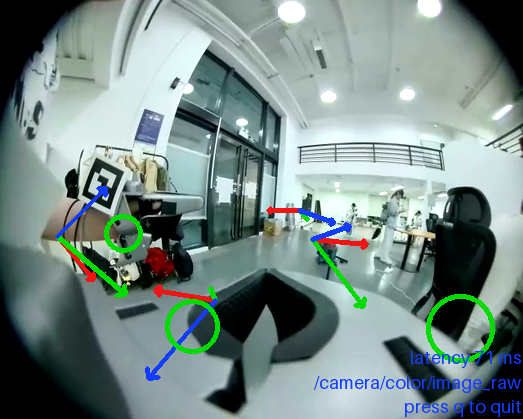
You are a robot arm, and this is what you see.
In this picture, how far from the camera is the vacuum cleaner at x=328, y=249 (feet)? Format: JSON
{"answer_ft": 6.5}

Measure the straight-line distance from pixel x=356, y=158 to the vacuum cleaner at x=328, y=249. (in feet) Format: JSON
{"answer_ft": 13.7}

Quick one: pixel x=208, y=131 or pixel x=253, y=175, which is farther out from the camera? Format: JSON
{"answer": "pixel x=253, y=175"}

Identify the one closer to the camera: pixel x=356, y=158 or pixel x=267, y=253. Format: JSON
{"answer": "pixel x=267, y=253"}

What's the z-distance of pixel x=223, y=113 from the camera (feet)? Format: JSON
{"answer_ft": 7.9}

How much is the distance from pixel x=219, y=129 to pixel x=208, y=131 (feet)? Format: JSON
{"answer_ft": 0.9}

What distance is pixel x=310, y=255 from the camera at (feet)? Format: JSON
{"answer_ft": 8.0}

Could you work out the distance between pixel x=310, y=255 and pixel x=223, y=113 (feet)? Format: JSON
{"answer_ft": 12.3}

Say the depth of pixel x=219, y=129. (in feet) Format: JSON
{"answer_ft": 7.7}

